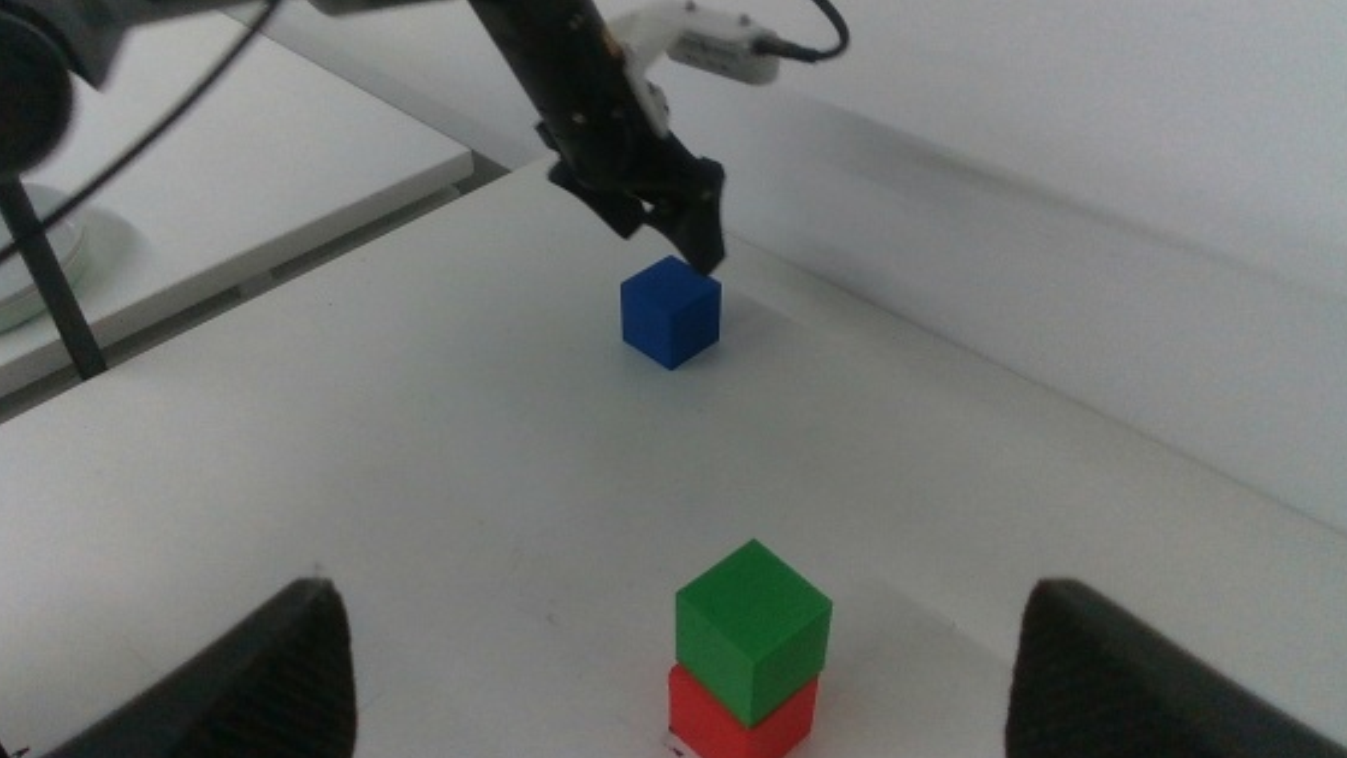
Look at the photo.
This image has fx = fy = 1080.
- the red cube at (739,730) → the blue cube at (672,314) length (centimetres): 31.3
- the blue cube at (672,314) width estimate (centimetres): 6.9
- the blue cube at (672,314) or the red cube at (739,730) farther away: blue cube
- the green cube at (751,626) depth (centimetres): 46.4
